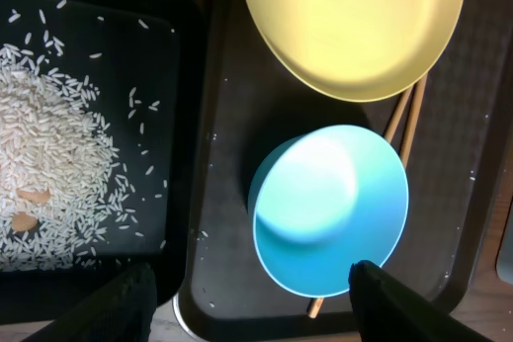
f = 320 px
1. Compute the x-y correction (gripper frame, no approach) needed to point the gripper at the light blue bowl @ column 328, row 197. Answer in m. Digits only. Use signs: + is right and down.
[0.064, 0.067]
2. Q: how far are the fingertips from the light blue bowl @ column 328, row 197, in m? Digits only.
0.179
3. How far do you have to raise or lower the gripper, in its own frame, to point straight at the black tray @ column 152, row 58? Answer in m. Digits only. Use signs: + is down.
-0.043
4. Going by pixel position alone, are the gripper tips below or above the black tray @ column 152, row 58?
below
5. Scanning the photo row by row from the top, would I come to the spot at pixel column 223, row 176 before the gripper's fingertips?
yes
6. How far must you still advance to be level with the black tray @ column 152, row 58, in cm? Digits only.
14.2
